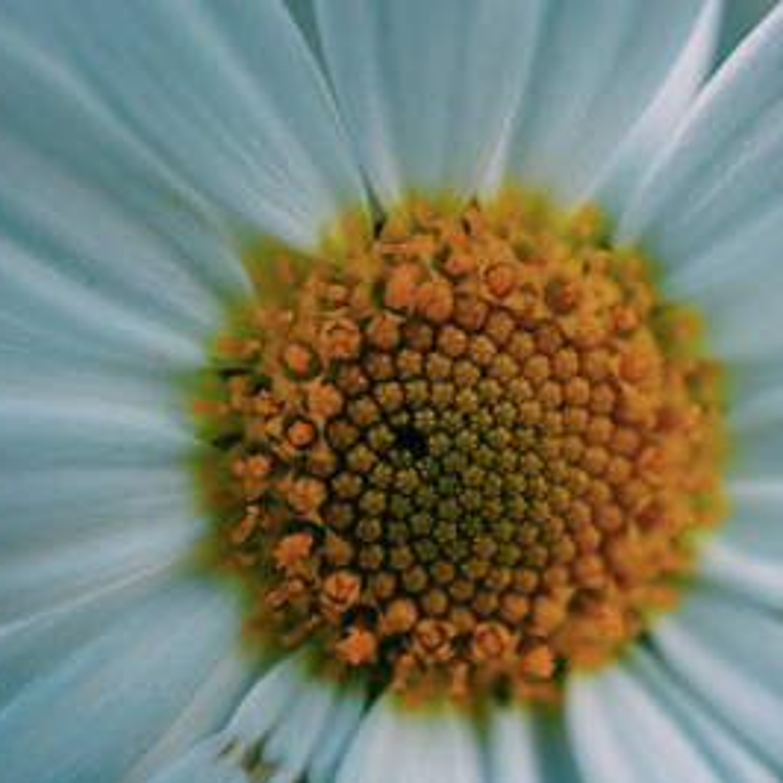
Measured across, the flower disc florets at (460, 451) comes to 1.6 cm.
